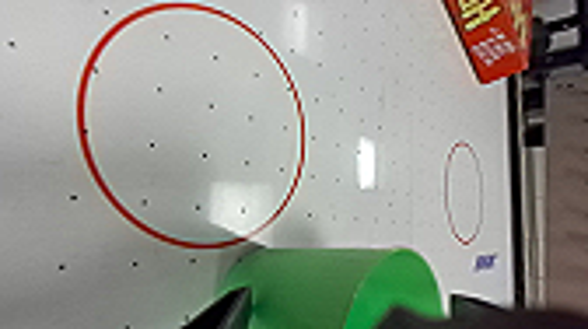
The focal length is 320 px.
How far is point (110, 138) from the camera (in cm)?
12.9
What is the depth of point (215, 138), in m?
0.16
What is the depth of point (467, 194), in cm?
39.3
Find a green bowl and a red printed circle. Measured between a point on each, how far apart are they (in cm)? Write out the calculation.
Green bowl: pixel (334, 285), depth: about 12.5 cm
Red printed circle: pixel (187, 124), depth: about 15.1 cm
Difference in the image plane: about 9.5 cm
Depth difference = 15.1 - 12.5 = 2.6 cm
Distance = sqrt(difference in the image plane^2 + depth difference^2) = sqrt(9.5^2 + 2.6^2) = 9.8 cm
